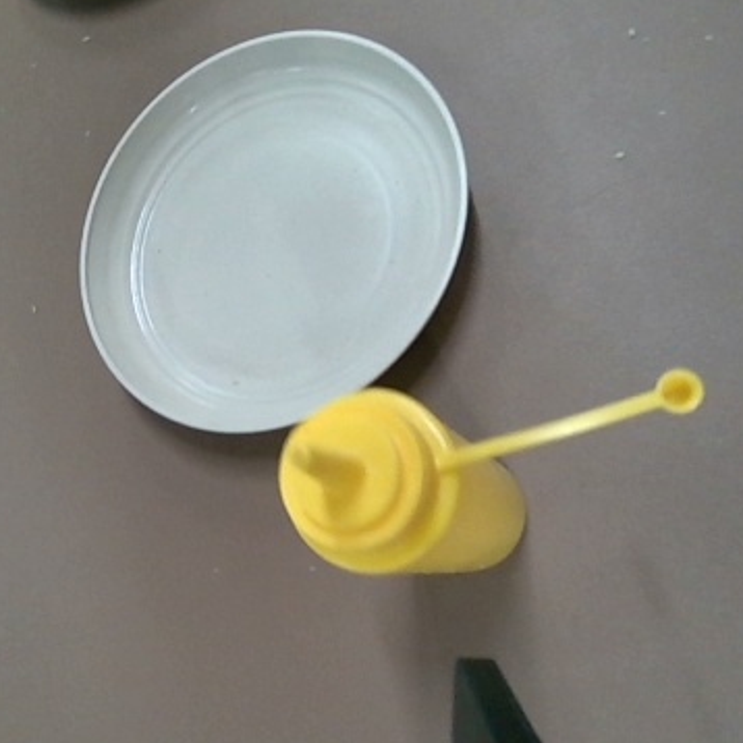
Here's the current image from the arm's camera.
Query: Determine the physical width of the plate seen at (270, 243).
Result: Around 19.7 centimetres, I'd say.
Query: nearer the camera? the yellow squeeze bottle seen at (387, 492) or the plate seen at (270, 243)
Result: Closer: the yellow squeeze bottle
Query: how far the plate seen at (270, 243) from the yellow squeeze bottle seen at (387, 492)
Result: Estimated: 22.5 centimetres.
